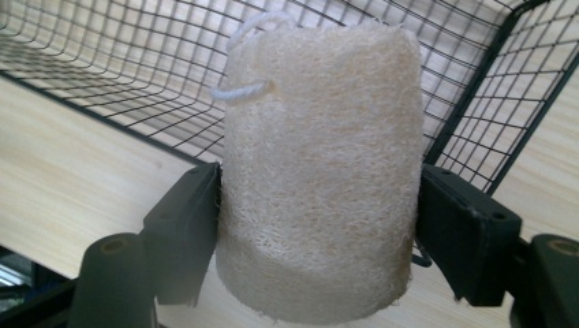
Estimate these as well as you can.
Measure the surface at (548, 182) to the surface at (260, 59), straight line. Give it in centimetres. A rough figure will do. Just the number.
23
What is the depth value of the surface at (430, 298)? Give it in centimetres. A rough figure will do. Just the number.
23
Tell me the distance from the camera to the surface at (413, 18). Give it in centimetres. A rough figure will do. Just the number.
19
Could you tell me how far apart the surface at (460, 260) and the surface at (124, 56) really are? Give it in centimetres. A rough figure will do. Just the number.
26
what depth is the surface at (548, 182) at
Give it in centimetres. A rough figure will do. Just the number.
20
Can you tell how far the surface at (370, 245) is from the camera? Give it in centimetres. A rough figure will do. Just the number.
8
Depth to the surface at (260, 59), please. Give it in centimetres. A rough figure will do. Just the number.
7
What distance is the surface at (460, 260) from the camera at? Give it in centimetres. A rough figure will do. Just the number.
7
